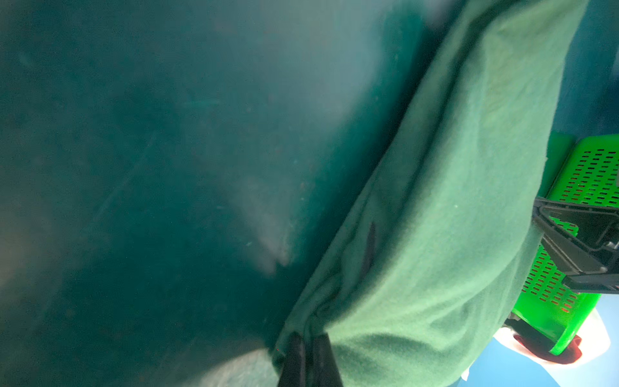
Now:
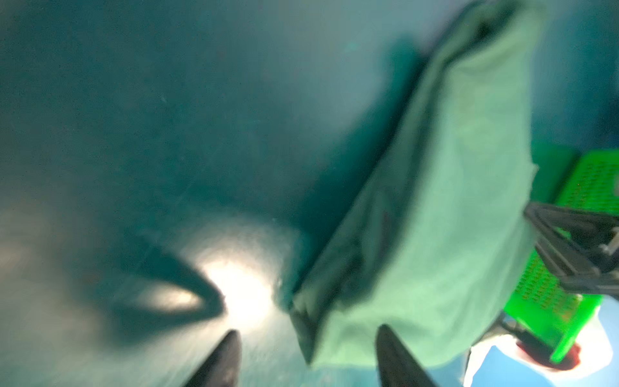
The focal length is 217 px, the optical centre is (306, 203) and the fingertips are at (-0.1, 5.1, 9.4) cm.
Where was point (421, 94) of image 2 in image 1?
[441, 67]
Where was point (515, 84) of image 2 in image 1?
[556, 58]
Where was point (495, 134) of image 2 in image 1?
[524, 122]
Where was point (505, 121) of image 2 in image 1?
[536, 106]
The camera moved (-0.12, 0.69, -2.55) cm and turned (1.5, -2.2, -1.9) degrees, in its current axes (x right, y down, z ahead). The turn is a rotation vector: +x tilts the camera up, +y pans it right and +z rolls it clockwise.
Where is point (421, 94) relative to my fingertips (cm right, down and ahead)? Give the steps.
Same point in image 1: (441, 67)
Lens distortion: small
Corrected for the turn = (441, 67) rotated by (-1.5, 2.2, 1.9) degrees = (455, 76)
Parallax in x = 455 - 421 = 34 px
Pixels from centre = 455 - 306 = 149 px
Depth = (focal length × move right - pixels from centre × move ahead) / parallax = (217 × (-0.12) - 149 × (-2.55)) / 34 = (-26.04 - (-379.95)) / 34 = 353.91 / 34 = 10.4 cm
Right of the camera ≈ 5.5 cm
Down from the camera ≈ -4.9 cm
From the fingertips = (right, down, depth) - fingertips = (5.5, -4.9, 10.4) - (-0.1, 5.1, 9.4) = (5.6, -10.0, 1.0) cm
Between the fingers? no
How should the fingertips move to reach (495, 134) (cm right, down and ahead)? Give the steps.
Same point in image 1: (524, 122)
Lens distortion: small
Corrected for the turn = (524, 122) rotated by (-1.5, 2.2, 1.9) degrees = (542, 133)
Parallax in x = 542 - 495 = 47 px
Pixels from centre = 542 - 306 = 236 px
Depth = (focal length × move right - pixels from centre × move ahead) / parallax = (217 × (-0.12) - 236 × (-2.55)) / 47 = (-26.04 - (-601.8)) / 47 = 575.76 / 47 = 12.3 cm
Right of the camera ≈ 10.7 cm
Down from the camera ≈ -3.7 cm
From the fingertips = (right, down, depth) - fingertips = (10.7, -3.7, 12.3) - (-0.1, 5.1, 9.4) = (10.8, -8.8, 2.9) cm
Between the fingers? no
